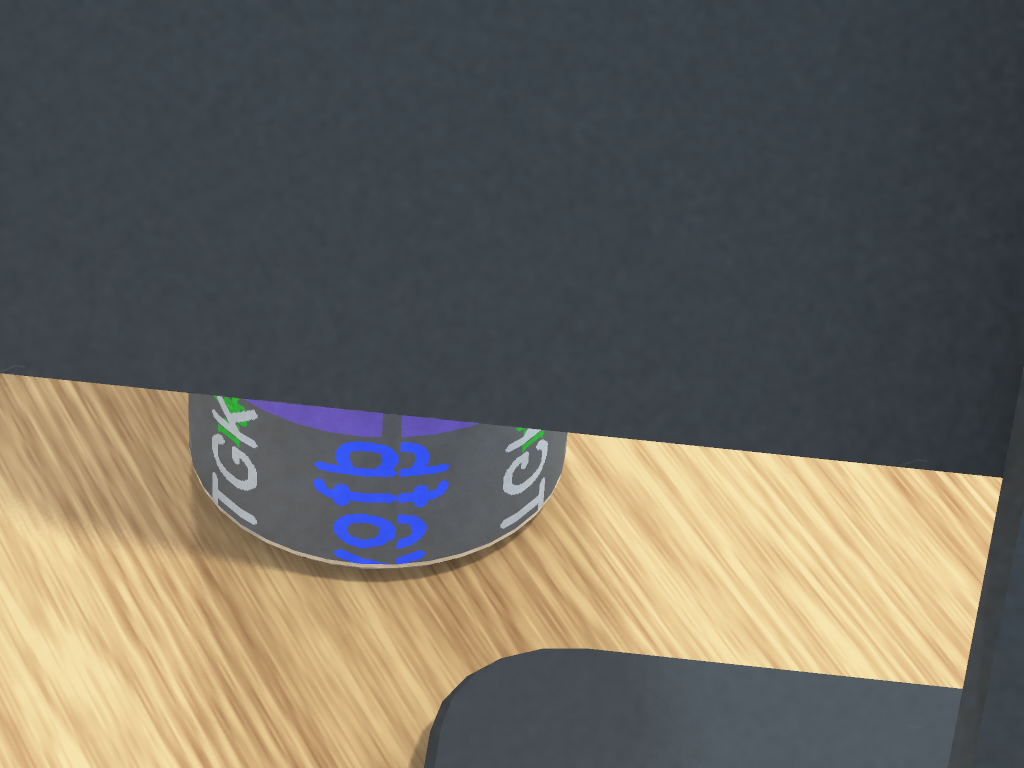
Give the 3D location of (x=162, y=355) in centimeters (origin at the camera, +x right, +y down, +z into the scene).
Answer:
(-4.8, -0.4, 46.5)

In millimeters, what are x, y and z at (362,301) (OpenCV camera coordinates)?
(-20, -11, 456)

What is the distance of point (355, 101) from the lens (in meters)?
0.435

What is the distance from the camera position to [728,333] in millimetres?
453

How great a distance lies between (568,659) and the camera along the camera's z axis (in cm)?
60.9

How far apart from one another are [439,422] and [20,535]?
0.088 metres

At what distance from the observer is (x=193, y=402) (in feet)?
2.105

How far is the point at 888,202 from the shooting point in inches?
17.19

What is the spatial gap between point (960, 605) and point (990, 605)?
0.595 feet

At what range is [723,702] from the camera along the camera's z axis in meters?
0.602

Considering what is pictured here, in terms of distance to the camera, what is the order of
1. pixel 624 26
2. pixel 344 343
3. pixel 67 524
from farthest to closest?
pixel 67 524 > pixel 344 343 > pixel 624 26

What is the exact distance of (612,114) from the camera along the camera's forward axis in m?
0.432

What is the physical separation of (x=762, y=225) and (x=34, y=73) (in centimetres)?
9.7

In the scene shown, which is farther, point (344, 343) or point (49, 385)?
point (49, 385)

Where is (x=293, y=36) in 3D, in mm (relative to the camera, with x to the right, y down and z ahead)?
(-28, -44, 430)

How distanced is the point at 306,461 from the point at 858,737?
0.113 metres

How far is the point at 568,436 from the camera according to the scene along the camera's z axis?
0.673 m

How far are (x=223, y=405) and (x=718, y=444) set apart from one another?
0.181 meters

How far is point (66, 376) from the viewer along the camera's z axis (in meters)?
0.469

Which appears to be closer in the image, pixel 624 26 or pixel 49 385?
pixel 624 26

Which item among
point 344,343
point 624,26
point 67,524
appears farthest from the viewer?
point 67,524

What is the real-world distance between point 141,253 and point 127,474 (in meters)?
0.207
